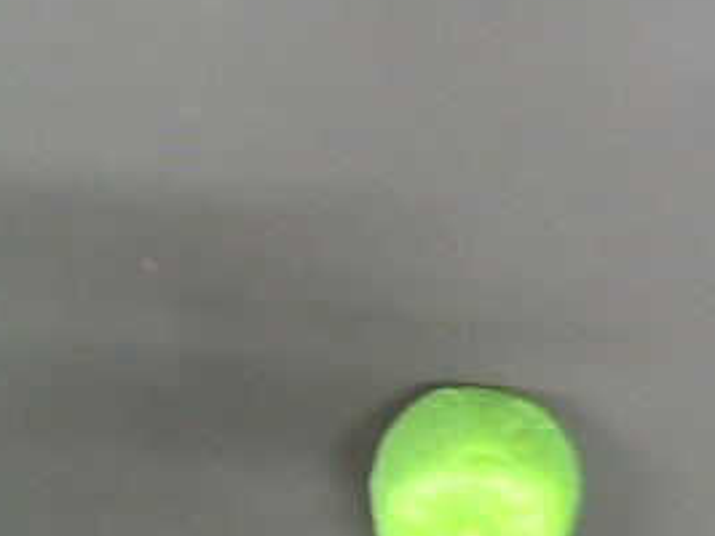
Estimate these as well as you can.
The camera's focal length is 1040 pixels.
Tell me if the surface at x=143, y=529 is beyond 40in from the camera. Answer yes or no.
No.
When you look at this photo, can you tell me which of the two, the surface at x=159, y=341 or the surface at x=700, y=20, is positioned farther away from the camera that took it? Reply in plain English.
The surface at x=159, y=341 lies farther out.
Could you estimate how far the surface at x=555, y=523 is from the camera? Reply in plain English.
Roughly 14.0in.
What's the camera depth reading for the surface at x=558, y=170? Reply in plain English.
Maybe 15.4in.
How far away does the surface at x=504, y=518 sit from the point where this was shot? Reply in plain English.
About 13.7in.
Looking at this photo, what's the depth of the surface at x=437, y=121? Reply in plain English.
Depth: 15.5in.
